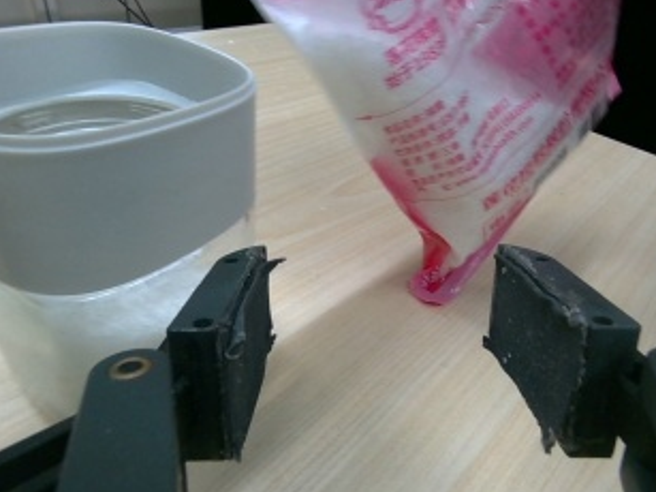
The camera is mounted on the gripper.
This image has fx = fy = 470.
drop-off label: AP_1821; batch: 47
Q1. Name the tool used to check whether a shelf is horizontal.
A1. A spirit level

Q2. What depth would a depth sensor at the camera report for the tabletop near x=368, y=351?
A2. Estimated at 19 cm.

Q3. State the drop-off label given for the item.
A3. AP_1821

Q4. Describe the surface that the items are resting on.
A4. They are on a light table with a wood-grain finish.

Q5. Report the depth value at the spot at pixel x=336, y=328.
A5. Its depth is about 20 cm.

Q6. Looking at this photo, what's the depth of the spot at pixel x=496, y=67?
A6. The spot at pixel x=496, y=67 sits about 17 cm away.

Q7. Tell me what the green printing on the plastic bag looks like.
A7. The printing is pink, not green; it looks like rows of small characters

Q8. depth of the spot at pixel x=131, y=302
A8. It's roughly 11 cm from the lens.

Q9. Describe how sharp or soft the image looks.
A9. Slightly soft and grainy

